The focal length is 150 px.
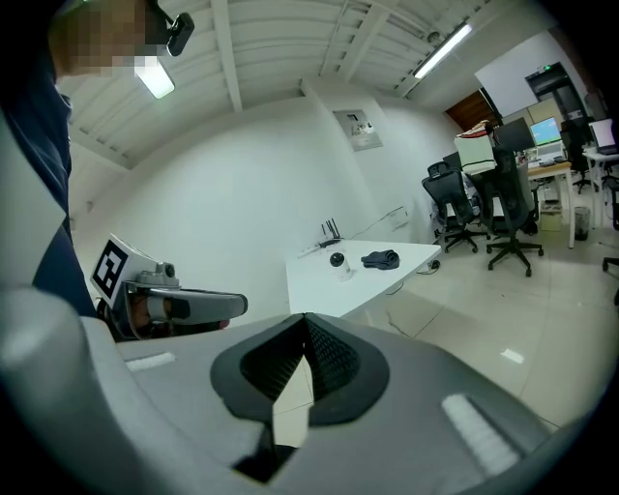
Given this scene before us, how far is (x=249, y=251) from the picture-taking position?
139.1 cm

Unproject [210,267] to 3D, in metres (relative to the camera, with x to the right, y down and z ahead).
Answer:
(-0.981, 0.253, 1.312)

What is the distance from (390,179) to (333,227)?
0.94m

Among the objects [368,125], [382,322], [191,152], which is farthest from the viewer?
[368,125]

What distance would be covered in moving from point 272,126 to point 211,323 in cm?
193.4

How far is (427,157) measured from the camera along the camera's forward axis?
1812 mm

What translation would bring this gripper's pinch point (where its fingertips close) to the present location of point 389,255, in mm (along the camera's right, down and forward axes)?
(308, -4, 389)

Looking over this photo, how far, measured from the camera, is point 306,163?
147.8cm

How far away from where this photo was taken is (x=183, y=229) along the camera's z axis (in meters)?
1.24

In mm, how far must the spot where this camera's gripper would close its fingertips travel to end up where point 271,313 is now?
1554

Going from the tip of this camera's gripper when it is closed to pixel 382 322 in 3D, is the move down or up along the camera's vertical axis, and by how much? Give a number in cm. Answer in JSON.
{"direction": "down", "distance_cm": 62.8}

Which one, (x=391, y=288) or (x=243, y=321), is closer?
(x=391, y=288)

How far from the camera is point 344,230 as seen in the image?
5.148ft

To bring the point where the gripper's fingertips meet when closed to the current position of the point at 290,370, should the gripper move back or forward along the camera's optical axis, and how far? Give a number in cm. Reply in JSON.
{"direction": "back", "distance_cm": 3.0}

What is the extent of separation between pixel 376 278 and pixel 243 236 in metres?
1.27

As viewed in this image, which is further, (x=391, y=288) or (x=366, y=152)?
(x=366, y=152)

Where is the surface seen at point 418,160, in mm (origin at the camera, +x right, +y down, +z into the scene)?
(1721, -1280, 1772)

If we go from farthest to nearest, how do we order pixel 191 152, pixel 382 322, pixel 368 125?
pixel 368 125 → pixel 191 152 → pixel 382 322

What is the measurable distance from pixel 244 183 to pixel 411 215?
1.95 metres

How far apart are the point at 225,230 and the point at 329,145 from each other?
148.0cm

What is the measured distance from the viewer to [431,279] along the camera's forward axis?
120.5cm

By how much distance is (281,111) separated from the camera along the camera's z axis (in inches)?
55.72

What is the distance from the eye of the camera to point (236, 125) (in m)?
1.32

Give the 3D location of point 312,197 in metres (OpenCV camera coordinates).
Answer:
(0.057, -0.471, 1.501)

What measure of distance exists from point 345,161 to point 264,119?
1.08 metres

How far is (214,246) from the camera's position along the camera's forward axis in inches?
51.83

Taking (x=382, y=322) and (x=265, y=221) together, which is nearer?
(x=382, y=322)
